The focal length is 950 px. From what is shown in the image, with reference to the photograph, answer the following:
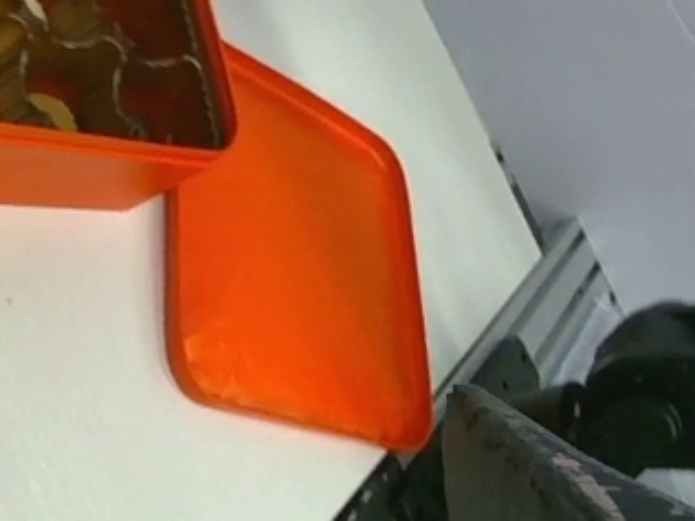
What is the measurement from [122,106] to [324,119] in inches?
7.39

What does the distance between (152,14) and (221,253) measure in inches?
4.35

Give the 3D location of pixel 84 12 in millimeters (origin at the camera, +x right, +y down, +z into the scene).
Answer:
(-100, -94, 352)

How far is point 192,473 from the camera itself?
1.247 ft

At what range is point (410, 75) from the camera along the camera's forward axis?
654mm

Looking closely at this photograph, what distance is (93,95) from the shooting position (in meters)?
0.346

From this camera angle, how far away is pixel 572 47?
76.7cm

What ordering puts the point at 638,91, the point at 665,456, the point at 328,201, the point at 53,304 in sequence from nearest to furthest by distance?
the point at 53,304, the point at 665,456, the point at 328,201, the point at 638,91

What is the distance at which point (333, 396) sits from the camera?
46.5cm

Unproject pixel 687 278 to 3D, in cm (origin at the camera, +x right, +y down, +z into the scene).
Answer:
(26.7, 1.5, 79.9)

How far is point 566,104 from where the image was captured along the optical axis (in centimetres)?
78.6

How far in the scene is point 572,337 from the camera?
28.65 inches

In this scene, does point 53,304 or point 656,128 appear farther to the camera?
point 656,128

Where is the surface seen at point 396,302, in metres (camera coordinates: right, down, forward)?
(0.026, 0.024, 0.543)

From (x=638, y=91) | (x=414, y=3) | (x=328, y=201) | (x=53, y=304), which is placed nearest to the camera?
(x=53, y=304)

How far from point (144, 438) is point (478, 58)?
0.526m

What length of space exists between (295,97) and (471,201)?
196 mm

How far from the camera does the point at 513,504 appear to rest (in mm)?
117

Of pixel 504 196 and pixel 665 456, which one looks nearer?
pixel 665 456

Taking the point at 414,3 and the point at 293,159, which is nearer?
the point at 293,159

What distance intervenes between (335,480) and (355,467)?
0.063ft

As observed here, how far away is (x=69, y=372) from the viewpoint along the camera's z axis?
0.345 metres

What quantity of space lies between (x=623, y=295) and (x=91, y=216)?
0.559 m
